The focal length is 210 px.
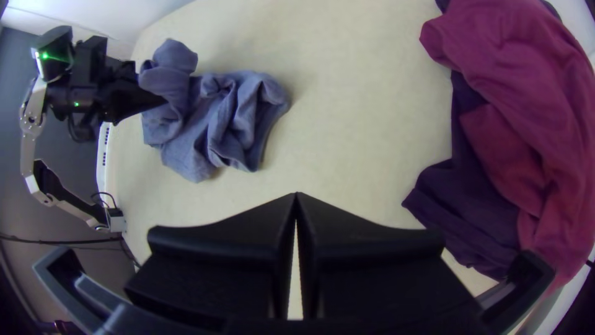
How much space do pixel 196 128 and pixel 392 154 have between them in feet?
0.83

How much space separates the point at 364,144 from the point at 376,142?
1.2cm

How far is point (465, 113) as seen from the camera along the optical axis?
0.14 m

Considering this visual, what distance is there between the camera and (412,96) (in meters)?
0.18

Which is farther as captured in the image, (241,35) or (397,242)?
(241,35)

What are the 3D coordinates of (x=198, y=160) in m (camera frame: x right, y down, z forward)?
(-0.134, 0.025, 0.265)

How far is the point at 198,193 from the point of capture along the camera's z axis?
0.973 ft

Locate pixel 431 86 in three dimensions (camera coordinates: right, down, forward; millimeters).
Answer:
(125, -52, 168)

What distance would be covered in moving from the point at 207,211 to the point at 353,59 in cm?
28.0

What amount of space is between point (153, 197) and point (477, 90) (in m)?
0.54

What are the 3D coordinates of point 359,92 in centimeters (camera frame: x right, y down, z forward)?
(6.0, -4.9, 20.1)

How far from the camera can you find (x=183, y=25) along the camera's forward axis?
398 mm

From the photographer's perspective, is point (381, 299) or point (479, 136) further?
point (479, 136)

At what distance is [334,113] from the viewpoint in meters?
0.21

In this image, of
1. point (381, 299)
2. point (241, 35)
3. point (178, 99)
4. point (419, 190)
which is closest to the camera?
point (381, 299)

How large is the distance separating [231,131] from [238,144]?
0.73 inches

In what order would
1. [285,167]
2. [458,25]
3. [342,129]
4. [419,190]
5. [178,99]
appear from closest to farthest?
1. [458,25]
2. [419,190]
3. [342,129]
4. [285,167]
5. [178,99]

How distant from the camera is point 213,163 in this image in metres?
0.26

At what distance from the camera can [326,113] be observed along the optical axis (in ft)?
0.70

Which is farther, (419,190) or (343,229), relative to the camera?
(419,190)

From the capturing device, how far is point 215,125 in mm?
231

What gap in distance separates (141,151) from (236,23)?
0.38m

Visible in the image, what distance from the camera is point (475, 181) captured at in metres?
0.12
